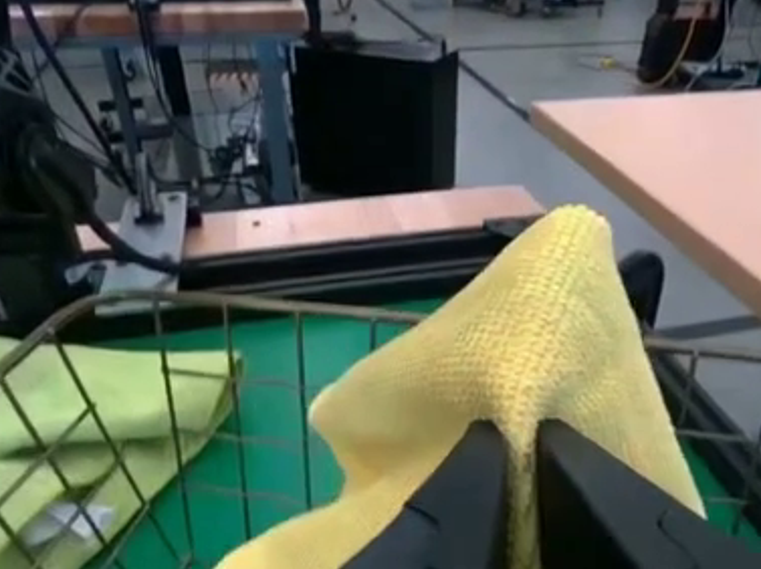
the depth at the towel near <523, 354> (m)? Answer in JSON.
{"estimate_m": 0.107}
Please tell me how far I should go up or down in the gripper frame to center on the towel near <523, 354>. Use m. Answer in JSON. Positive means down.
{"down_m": -0.018}
